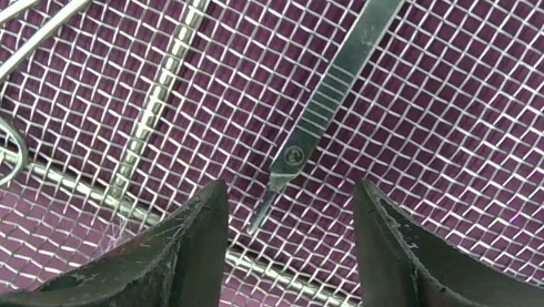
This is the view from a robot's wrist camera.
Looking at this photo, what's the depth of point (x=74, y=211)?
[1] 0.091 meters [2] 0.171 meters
2
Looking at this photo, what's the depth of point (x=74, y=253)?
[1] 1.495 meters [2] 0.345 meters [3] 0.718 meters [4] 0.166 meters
4
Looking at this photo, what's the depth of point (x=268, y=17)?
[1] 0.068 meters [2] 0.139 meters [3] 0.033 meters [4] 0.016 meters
2
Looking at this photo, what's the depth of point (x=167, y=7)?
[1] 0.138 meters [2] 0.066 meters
1
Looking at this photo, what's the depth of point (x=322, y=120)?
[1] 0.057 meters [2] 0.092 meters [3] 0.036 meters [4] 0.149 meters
4
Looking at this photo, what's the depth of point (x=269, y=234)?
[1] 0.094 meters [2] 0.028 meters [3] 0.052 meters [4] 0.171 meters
4
